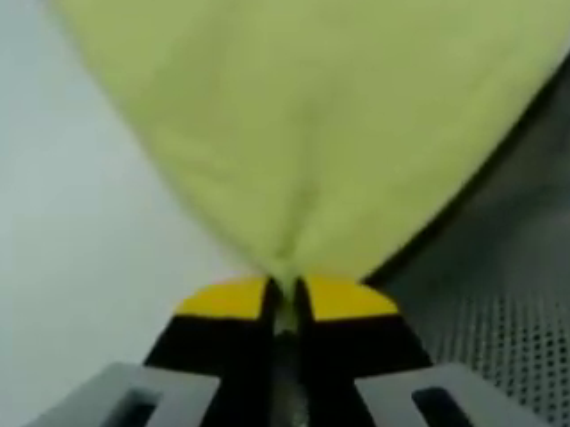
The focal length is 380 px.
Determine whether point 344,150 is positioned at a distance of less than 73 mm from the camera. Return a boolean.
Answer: false
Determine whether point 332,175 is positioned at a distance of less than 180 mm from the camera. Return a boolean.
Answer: true
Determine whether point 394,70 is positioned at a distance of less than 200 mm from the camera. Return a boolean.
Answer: true
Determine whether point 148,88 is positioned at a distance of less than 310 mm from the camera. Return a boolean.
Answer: true
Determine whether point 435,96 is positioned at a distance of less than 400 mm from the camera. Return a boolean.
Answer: true
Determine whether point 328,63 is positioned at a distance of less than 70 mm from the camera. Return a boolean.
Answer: false
